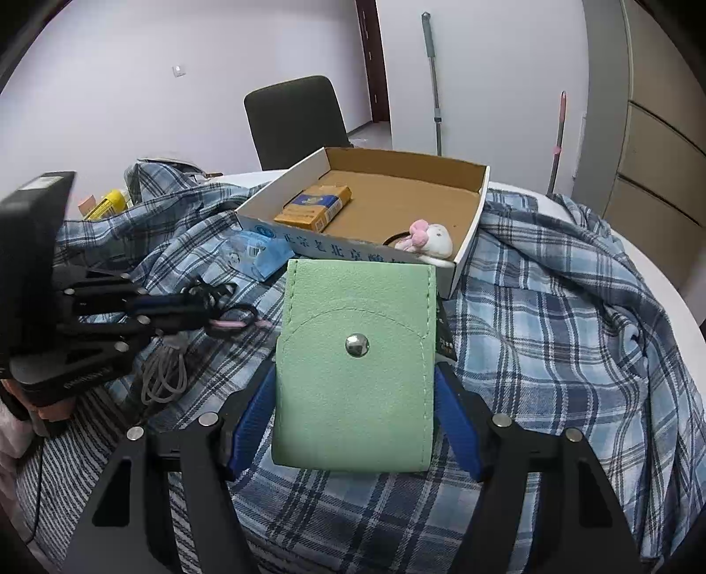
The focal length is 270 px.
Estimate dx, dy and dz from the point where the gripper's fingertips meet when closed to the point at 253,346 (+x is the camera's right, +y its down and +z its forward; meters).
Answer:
(-0.079, 0.004, 0.072)

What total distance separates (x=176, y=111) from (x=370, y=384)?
204.9 centimetres

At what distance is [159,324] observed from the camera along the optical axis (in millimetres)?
143

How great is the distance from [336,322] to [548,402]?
0.458ft

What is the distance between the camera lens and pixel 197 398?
17.4 cm

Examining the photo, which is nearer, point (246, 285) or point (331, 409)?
point (331, 409)

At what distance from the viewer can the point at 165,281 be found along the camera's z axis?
0.903 feet

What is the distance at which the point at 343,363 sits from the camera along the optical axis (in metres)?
0.11

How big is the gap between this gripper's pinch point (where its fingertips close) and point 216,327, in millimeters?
107

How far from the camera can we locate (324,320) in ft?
0.39

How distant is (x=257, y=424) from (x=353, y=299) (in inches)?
2.66

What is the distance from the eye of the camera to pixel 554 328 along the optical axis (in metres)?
0.17

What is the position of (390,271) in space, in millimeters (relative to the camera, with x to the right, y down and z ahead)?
(18, -11, 126)

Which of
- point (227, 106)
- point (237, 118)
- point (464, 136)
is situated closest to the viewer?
point (464, 136)

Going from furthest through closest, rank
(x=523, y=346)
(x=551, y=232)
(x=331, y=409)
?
(x=551, y=232) > (x=523, y=346) > (x=331, y=409)

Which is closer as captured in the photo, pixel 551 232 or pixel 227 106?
pixel 551 232

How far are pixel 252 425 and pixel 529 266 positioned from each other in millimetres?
263

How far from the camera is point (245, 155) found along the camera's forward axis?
1918mm

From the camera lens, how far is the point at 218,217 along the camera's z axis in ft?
1.08

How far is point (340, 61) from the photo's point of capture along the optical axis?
246.0cm

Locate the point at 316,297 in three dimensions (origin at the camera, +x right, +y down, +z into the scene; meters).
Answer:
(-0.016, 0.001, 0.124)

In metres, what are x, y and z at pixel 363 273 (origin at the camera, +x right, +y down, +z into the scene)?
(0.005, -0.010, 0.126)

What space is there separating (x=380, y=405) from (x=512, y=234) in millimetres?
229

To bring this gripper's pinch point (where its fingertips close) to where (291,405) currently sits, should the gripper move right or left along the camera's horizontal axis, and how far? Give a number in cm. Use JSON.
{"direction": "left", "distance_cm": 2.7}

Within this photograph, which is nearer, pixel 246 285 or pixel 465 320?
pixel 465 320

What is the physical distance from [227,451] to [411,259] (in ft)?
0.56

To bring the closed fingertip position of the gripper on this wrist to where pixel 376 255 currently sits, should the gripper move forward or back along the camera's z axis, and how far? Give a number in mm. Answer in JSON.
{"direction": "forward", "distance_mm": 84}
